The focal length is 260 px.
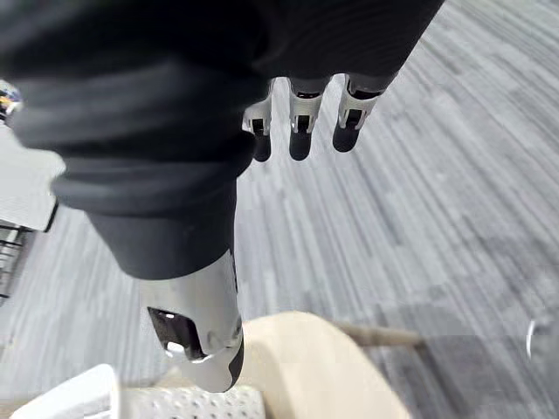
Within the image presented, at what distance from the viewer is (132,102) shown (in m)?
0.045

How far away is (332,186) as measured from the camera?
2.625 ft

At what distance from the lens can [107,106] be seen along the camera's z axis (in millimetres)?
45

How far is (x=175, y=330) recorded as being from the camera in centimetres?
6.7

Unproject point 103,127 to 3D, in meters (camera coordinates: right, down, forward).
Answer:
(-0.029, -0.016, 0.046)

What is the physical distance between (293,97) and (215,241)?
0.110 m

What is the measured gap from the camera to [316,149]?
0.887 meters

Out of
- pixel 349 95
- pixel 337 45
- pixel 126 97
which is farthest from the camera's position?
pixel 349 95

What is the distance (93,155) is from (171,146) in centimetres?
1.4

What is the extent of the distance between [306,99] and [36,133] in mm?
120

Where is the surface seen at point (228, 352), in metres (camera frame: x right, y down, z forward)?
(-0.013, 0.040, 0.079)

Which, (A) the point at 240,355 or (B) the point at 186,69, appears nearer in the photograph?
(B) the point at 186,69

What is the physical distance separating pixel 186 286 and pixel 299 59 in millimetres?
62

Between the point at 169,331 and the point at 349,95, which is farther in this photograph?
the point at 349,95

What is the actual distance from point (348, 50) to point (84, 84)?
59mm

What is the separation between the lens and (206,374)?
77 mm

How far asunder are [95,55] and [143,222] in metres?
0.030

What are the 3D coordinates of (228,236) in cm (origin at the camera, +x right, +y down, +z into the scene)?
(-1.1, 0.5, 6.8)

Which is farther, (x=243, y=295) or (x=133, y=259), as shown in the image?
(x=243, y=295)

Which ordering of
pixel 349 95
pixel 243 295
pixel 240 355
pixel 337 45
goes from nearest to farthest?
pixel 337 45
pixel 240 355
pixel 349 95
pixel 243 295

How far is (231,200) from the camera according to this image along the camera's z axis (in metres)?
0.066

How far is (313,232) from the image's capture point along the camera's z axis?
0.785 meters

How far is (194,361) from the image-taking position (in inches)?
2.86
